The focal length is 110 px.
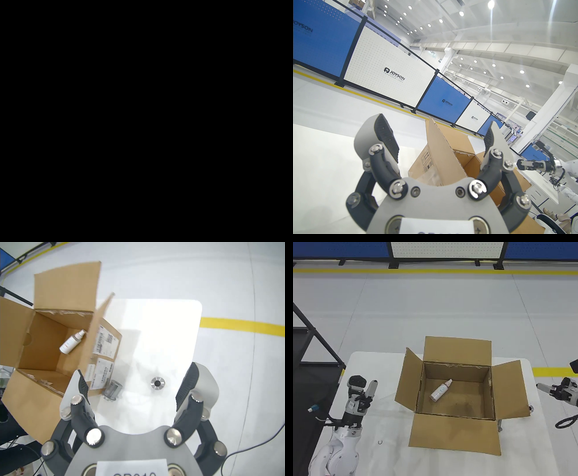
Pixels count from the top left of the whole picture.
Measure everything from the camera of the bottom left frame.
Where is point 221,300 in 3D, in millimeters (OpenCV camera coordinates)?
(733, -537, 889)

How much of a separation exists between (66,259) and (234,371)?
2766 mm

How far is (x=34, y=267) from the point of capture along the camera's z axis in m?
1.918

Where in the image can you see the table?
[156, 330]

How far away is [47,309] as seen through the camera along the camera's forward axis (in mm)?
343

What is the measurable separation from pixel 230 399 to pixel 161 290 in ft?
3.678

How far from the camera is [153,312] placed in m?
0.402

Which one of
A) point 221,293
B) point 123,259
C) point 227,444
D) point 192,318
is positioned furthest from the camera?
point 123,259

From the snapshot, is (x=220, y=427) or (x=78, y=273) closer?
(x=78, y=273)

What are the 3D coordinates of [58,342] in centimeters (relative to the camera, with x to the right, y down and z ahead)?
(-36.4, -8.6, 48.8)

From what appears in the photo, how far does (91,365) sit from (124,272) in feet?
4.830

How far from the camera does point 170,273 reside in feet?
3.573

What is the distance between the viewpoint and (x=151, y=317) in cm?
40.2

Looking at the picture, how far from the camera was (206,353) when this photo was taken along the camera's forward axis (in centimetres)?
79.5

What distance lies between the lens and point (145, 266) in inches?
47.26

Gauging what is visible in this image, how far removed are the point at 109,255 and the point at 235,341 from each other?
1862mm

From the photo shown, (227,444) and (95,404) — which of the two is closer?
(95,404)

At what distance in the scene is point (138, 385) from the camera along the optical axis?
38.3cm
